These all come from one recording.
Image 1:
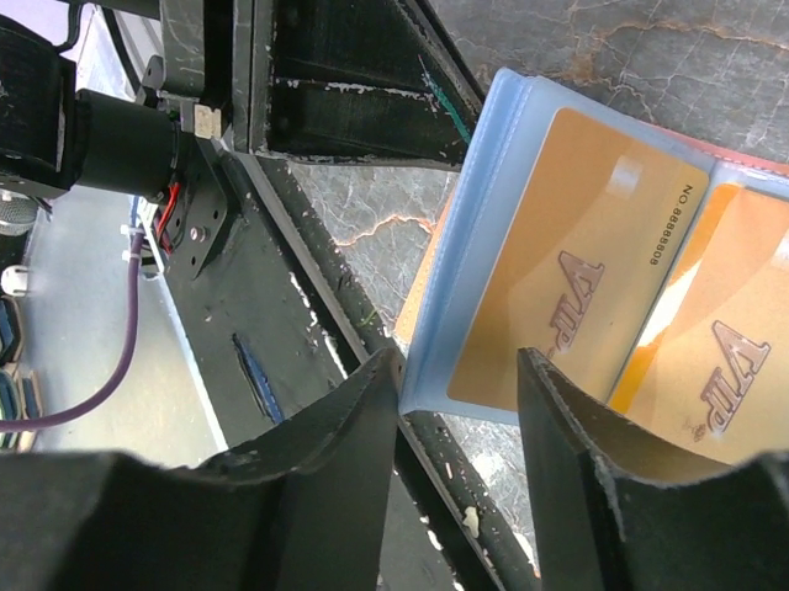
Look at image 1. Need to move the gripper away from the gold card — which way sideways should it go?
left
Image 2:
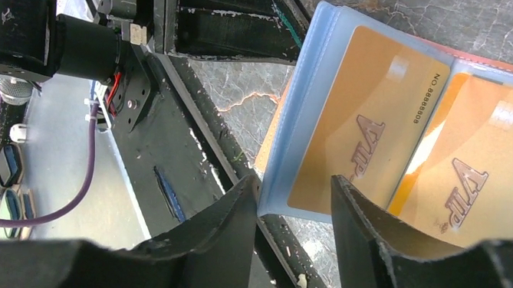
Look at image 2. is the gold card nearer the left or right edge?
right
